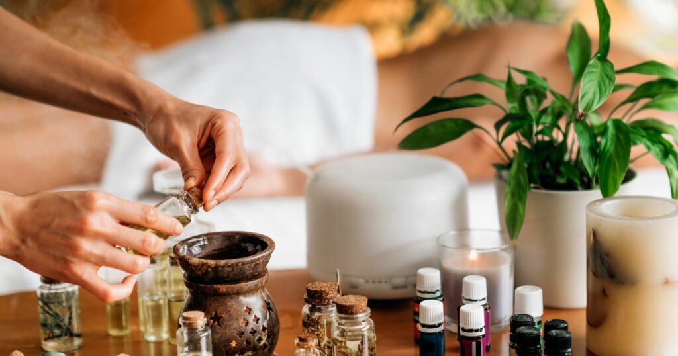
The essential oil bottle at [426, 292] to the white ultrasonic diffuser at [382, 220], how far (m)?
0.104 metres
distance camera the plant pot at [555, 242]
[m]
1.105 metres
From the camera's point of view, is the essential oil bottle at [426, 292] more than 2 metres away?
no
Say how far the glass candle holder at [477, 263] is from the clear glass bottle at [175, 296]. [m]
0.287 metres
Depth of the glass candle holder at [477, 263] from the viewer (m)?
1.076 metres
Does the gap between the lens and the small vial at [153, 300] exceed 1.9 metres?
no
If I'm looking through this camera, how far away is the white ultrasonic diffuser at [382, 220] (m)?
1.131 metres
